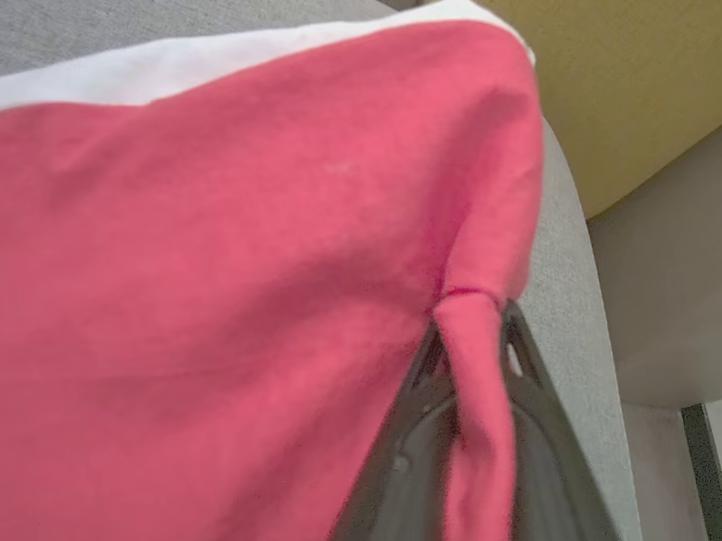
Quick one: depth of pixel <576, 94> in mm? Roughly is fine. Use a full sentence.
From the viewpoint of this photo, pixel <576, 94> is 414 millimeters away.
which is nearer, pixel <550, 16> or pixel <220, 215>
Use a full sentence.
Of pixel <550, 16> and pixel <220, 215>, nearest the camera position is pixel <220, 215>.
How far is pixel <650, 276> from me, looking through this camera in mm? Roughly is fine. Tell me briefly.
Looking through the camera, pixel <650, 276> is about 492 millimeters away.
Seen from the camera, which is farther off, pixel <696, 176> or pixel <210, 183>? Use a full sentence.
When pixel <696, 176> and pixel <210, 183> are compared by camera distance, the farther is pixel <696, 176>.
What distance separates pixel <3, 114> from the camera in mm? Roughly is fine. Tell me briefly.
The picture puts pixel <3, 114> at a depth of 167 millimeters.
